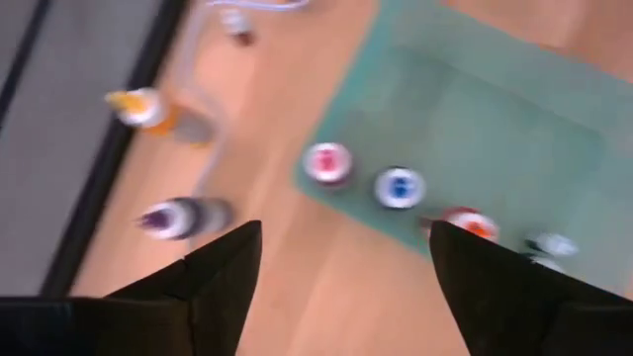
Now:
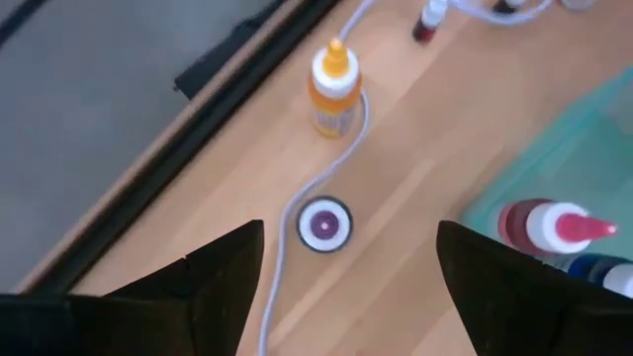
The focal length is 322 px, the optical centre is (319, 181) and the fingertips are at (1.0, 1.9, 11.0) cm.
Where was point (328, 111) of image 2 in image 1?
[165, 132]
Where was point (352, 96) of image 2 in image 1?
[171, 118]
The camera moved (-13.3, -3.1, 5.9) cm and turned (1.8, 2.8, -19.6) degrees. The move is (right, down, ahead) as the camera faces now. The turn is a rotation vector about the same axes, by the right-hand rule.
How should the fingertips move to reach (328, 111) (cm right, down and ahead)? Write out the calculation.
Same point in image 1: (165, 132)
Lens distortion: small
With the camera's turn undone = (165, 132) rotated by (-1.8, -2.8, 19.6) degrees = (171, 89)
Shift in x = 171 − 328 = -157 px
Pixels from centre = 171 − 319 = -148 px
Depth = (focal length × move right − pixels from centre × move ahead) / shift = (322 × (-13.3) − (-148) × 5.9) / (-157) = (-4282.6 − (-873.2)) / (-157) = -3409.4 / (-157) = 21.7 cm
Right of the camera = (x − centre x) × depth / focal length = (328 − 319) × 21.7 / 322 = 0.6 cm
Down from the camera = (y − centre y) × depth / focal length = (111 − 181) × 21.7 / 322 = -4.7 cm
Offset = (right, down, depth) − fingertips = (0.6, -4.7, 21.7) − (1.0, 1.9, 11.0) = (-0.4, -6.6, 10.7) cm
Between the fingers? no
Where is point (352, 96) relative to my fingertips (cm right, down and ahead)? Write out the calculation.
Same point in image 1: (171, 118)
Lens distortion: small
With the camera's turn undone = (171, 118) rotated by (-1.8, -2.8, 19.6) degrees = (182, 78)
Shift in x = 182 − 352 = -170 px
Pixels from centre = 182 − 319 = -137 px
Depth = (focal length × move right − pixels from centre × move ahead) / shift = (322 × (-13.3) − (-137) × 5.9) / (-170) = (-4282.6 − (-808.3)) / (-170) = -3474.3 / (-170) = 20.4 cm
Right of the camera = (x − centre x) × depth / focal length = (352 − 319) × 20.4 / 322 = 2.1 cm
Down from the camera = (y − centre y) × depth / focal length = (96 − 181) × 20.4 / 322 = -5.4 cm
Offset = (right, down, depth) − fingertips = (2.1, -5.4, 20.4) − (1.0, 1.9, 11.0) = (1.1, -7.3, 9.4) cm
Between the fingers? no
